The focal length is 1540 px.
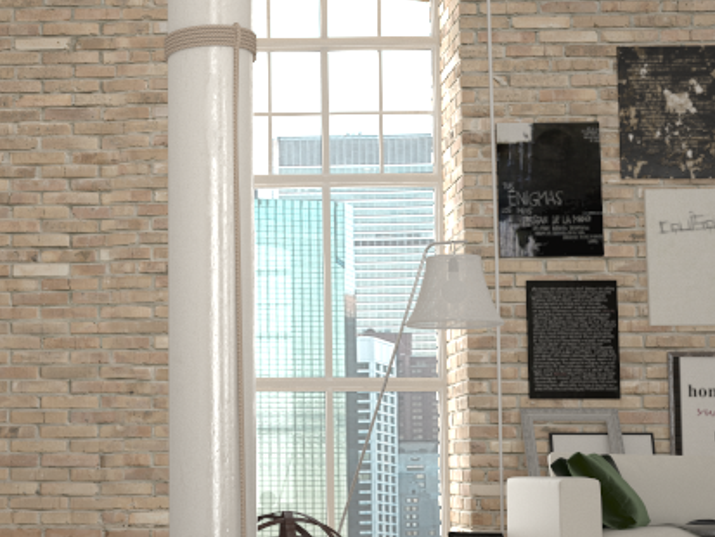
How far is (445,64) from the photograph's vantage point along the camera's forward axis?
977cm

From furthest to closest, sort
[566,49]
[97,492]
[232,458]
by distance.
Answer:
[566,49], [97,492], [232,458]

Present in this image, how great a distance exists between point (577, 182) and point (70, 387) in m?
3.14

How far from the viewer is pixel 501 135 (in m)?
9.24

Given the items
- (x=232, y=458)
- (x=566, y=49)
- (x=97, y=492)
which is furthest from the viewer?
(x=566, y=49)

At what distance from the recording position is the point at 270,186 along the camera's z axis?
9.74 meters

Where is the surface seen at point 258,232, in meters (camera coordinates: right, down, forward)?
(-0.62, -0.22, 9.72)

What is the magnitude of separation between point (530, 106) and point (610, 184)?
64 centimetres

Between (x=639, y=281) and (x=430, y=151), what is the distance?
5.09 feet

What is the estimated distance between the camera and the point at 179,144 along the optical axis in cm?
423

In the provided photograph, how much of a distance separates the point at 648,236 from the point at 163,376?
287cm

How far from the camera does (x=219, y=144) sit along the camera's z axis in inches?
166

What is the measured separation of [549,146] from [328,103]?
4.74 ft

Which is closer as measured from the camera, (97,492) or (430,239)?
(97,492)

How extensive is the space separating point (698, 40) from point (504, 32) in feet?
3.63

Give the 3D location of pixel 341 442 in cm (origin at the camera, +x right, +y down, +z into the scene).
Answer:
(-10, 107, 961)

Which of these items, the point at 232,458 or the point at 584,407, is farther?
the point at 584,407

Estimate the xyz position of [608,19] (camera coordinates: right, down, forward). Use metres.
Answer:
(1.42, -1.44, 9.42)

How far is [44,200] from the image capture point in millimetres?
8892

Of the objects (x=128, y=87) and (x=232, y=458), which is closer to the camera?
(x=232, y=458)

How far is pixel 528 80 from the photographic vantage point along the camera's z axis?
30.6 ft

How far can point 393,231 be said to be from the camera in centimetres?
982

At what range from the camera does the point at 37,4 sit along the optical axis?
29.6ft
